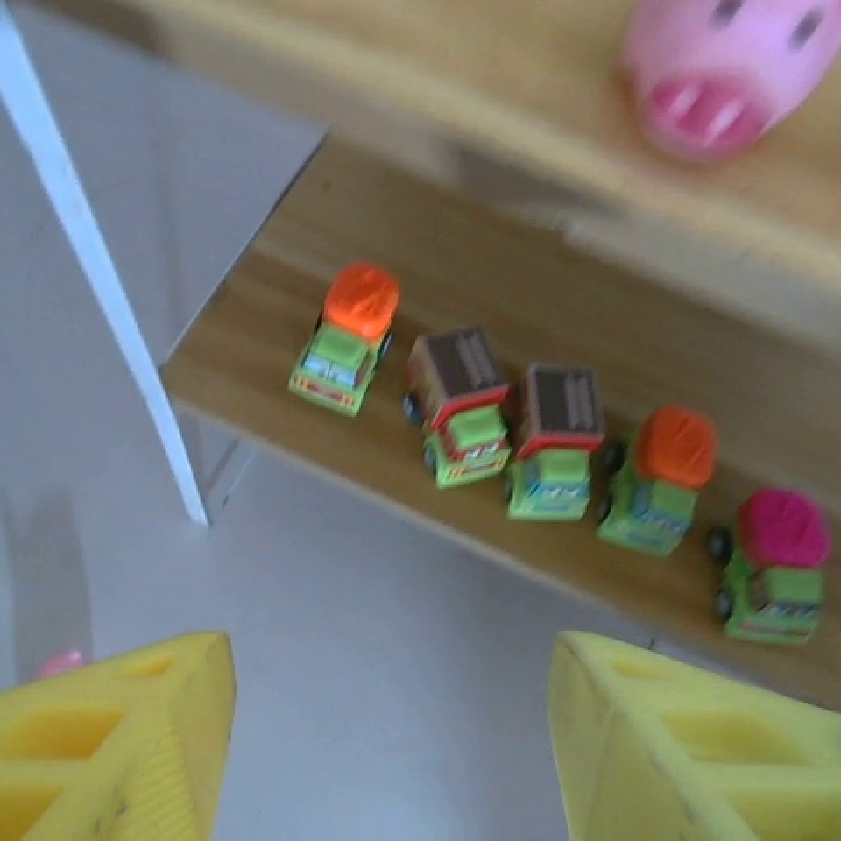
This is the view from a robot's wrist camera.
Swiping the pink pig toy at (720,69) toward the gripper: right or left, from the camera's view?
left
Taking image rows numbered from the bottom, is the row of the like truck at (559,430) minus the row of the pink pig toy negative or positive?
negative
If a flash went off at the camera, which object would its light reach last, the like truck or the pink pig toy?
the like truck
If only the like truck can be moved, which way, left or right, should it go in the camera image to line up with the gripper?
left
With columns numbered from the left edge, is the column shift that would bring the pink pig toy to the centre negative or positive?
negative
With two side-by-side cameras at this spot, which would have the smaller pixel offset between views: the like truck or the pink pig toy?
the like truck
